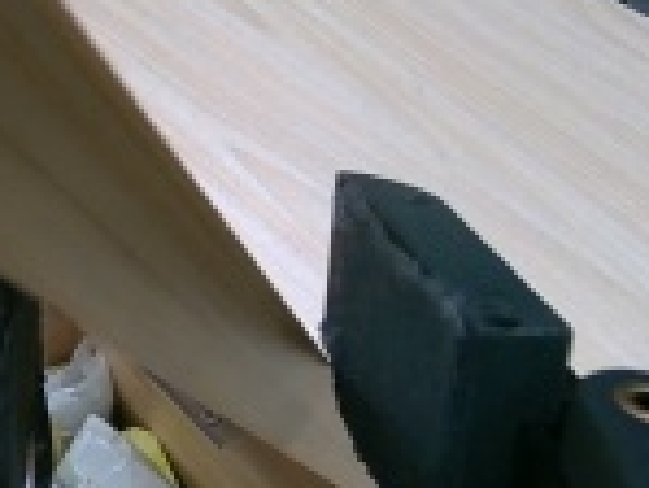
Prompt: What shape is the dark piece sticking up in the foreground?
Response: It's a chunky block with flat sides that rises to a pointed tip.

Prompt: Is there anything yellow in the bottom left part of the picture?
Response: Yes, a bit of yellow.

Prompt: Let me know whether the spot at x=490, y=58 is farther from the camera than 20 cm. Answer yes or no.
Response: Yes.

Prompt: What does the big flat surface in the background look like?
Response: It's a pale, smooth surface with a light wood grain.

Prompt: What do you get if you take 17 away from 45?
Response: 28

